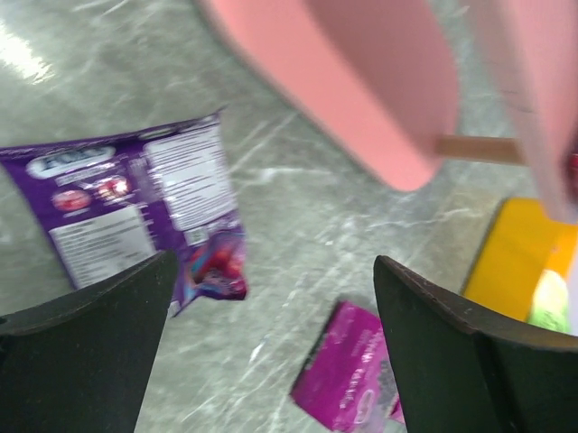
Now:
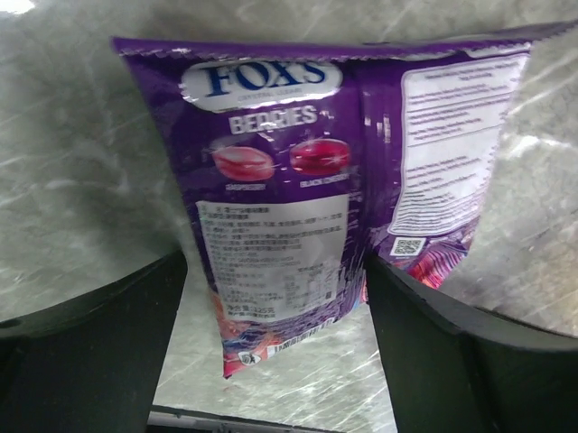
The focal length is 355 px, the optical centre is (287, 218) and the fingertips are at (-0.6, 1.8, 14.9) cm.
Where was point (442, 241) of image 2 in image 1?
[215, 227]
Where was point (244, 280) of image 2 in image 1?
[94, 273]
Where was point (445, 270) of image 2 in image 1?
[241, 251]
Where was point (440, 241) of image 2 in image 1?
[214, 227]
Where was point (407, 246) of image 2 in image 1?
[192, 233]
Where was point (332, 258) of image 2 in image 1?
[145, 247]
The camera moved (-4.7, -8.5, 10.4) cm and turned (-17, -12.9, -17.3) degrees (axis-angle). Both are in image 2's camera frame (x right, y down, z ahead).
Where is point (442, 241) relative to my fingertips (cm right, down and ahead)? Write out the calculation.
Same point in image 1: (215, 227)
Lens distortion: small
Without the rotation = (215, 227) rotated by (17, 12.9, 17.3) degrees = (311, 111)
Disparity in x = 311 - 442 = -131 px
Pixels from centre = 311 - 287 = 24 px
Depth = (focal length * move right - pixels from centre * move ahead) / disparity = (355 * (-4.7) - 24 * 10.4) / (-131) = (-1668.5 - 249.6) / (-131) = -1918.1 / (-131) = 14.6 cm
Right of the camera = (x - centre x) * depth / focal length = (442 - 287) * 14.6 / 355 = 6.4 cm
Down from the camera = (y - centre y) * depth / focal length = (241 - 218) * 14.6 / 355 = 0.9 cm
Offset = (right, down, depth) - fingertips = (6.4, 0.9, 14.6) - (-0.6, 1.8, 14.9) = (7.0, -0.9, -0.3) cm
If I closed now, would that point be between the fingertips? no
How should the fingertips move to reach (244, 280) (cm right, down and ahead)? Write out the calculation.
Same point in image 1: (94, 273)
Lens distortion: small
Without the rotation = (94, 273) rotated by (17, 12.9, 17.3) degrees = (193, 123)
Disparity in y = 123 - 280 = -157 px
Pixels from centre = 123 - 218 = -95 px
Depth = (focal length * move down - pixels from centre * move ahead) / disparity = (355 * (-8.5) - (-95) * 10.4) / (-157) = (-3017.5 - (-988)) / (-157) = -2029.5 / (-157) = 12.9 cm
Right of the camera = (x - centre x) * depth / focal length = (244 - 287) * 12.9 / 355 = -1.6 cm
Down from the camera = (y - centre y) * depth / focal length = (280 - 218) * 12.9 / 355 = 2.3 cm
Offset = (right, down, depth) - fingertips = (-1.6, 2.3, 12.9) - (-0.6, 1.8, 14.9) = (-1.0, 0.5, -2.0) cm
If I closed now, would that point be between the fingertips? maybe
